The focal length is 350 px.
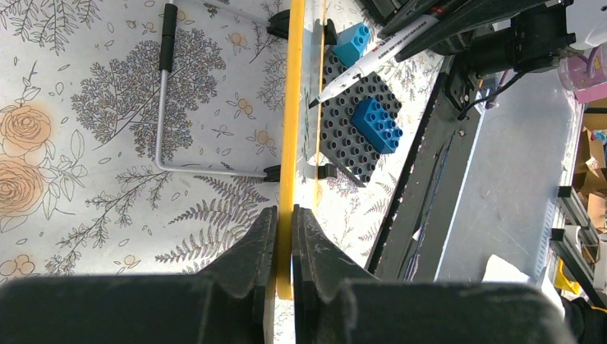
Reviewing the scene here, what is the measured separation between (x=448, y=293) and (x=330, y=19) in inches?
15.77

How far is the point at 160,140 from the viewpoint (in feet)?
0.911

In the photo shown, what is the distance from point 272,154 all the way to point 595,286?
1.001m

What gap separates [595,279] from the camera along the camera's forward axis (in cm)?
91.3

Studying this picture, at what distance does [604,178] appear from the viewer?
264.9 centimetres

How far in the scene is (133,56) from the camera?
0.879ft

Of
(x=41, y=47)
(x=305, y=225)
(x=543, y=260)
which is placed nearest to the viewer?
(x=305, y=225)

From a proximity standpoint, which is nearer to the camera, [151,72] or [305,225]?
[305,225]

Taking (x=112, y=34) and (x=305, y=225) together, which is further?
(x=112, y=34)

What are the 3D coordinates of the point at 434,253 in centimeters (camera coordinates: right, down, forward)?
(18.8, 11.7, 50.9)

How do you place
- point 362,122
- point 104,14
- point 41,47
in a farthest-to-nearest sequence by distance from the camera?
point 362,122 > point 104,14 > point 41,47

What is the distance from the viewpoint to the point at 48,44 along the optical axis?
0.770 ft

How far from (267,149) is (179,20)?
0.136 meters

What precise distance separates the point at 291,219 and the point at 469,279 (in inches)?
21.11

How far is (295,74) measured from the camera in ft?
0.456

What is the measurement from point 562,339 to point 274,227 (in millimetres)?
89

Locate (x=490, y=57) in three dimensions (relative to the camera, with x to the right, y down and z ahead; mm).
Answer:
(285, -174, 541)

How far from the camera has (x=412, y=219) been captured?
0.482m

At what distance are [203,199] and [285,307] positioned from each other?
0.140m

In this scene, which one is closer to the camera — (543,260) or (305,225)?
(305,225)

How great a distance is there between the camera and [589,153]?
8.546ft

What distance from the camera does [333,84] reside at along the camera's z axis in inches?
7.99

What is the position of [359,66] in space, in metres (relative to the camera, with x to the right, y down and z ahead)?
(0.031, -0.058, 0.195)
